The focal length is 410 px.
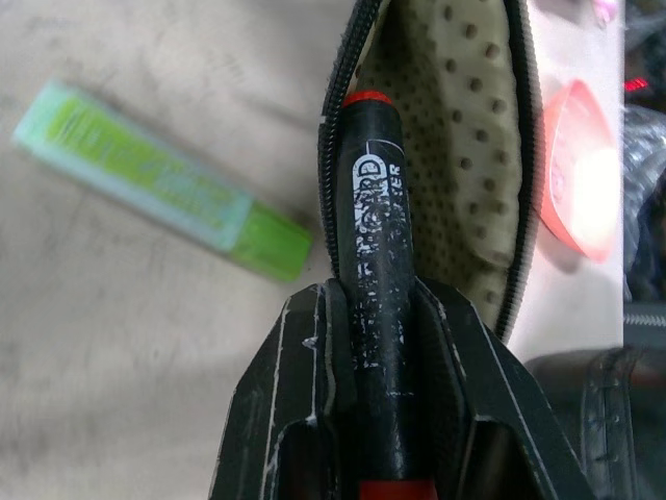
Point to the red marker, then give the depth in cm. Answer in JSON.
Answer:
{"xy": [374, 311], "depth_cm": 8.4}

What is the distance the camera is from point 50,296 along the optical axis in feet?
0.44

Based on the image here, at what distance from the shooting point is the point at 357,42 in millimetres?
95

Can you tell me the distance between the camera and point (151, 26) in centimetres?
15.9

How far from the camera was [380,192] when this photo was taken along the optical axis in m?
0.10

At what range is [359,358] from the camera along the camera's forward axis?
80 millimetres

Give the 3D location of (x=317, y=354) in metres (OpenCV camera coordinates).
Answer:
(-0.002, 0.017, 0.066)

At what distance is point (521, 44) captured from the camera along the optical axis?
0.09 metres

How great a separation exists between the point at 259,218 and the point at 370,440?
124mm

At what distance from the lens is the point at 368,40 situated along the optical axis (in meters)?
0.10

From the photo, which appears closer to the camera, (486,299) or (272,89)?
(486,299)

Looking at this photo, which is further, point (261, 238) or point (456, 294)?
point (261, 238)

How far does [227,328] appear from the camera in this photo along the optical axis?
172mm

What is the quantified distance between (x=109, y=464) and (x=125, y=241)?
0.08m

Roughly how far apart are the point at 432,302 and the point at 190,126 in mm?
130

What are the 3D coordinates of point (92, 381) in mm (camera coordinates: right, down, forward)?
(-81, 45, 140)

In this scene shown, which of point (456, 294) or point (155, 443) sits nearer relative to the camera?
point (456, 294)

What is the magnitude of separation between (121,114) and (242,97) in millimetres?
54
